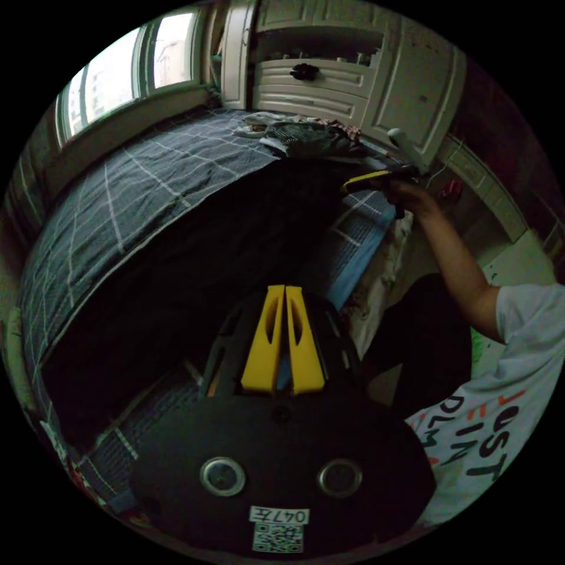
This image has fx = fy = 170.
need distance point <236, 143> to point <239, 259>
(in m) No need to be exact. About 1.06 m
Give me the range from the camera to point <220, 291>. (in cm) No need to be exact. About 39 cm
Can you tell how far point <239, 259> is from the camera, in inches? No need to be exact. About 17 in
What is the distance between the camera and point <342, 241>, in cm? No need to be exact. About 53 cm
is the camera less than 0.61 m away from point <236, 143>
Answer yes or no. No
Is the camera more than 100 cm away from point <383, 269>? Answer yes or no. No
